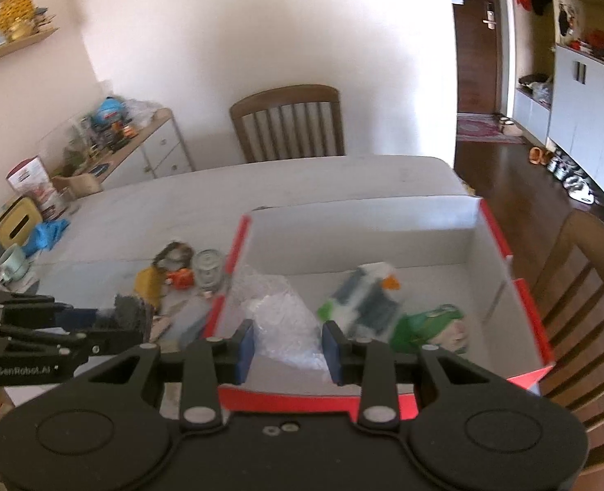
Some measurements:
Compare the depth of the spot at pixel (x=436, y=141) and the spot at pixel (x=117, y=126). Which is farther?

spot at pixel (x=436, y=141)

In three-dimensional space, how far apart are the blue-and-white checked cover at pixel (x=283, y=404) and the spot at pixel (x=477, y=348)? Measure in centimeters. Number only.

blue-and-white checked cover not visible

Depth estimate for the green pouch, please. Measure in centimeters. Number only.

26.7

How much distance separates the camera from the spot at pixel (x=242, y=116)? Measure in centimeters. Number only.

115.2

